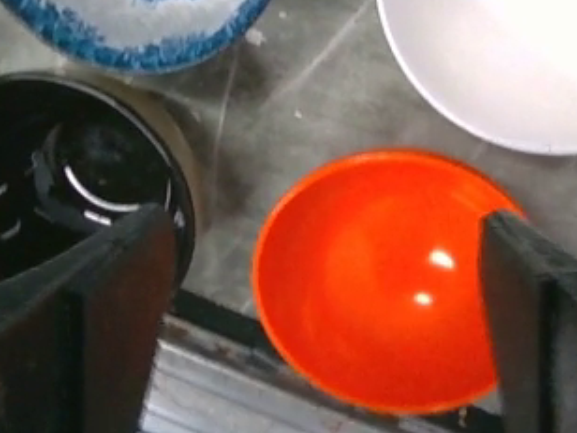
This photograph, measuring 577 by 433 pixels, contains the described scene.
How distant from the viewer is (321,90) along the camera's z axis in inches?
12.32

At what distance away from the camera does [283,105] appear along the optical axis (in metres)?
0.32

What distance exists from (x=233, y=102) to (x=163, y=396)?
17.0 cm

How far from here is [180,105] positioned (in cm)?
33.1

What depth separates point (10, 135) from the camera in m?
0.32

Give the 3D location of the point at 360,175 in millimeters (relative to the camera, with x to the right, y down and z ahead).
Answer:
(27, -16, 274)

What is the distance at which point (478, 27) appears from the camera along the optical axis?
253mm

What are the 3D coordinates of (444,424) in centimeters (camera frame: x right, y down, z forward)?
(8.1, 10.7, 38.8)

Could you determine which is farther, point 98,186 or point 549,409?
point 98,186

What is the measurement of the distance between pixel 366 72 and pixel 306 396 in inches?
6.96

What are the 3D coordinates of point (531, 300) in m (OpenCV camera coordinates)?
(0.034, 0.012, 0.104)

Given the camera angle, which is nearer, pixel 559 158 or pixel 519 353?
pixel 519 353

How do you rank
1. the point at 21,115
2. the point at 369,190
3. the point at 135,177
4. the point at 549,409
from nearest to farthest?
the point at 549,409, the point at 369,190, the point at 21,115, the point at 135,177

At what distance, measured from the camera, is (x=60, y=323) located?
9.9 centimetres

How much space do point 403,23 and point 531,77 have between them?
5.3 cm

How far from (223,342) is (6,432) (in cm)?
31.0

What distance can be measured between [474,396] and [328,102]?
0.439ft

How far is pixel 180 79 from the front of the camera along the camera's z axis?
325 millimetres

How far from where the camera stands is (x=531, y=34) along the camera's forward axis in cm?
25.6

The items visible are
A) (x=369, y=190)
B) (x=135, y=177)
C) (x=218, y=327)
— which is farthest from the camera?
(x=218, y=327)

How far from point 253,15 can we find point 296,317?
0.13m

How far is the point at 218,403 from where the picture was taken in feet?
1.32
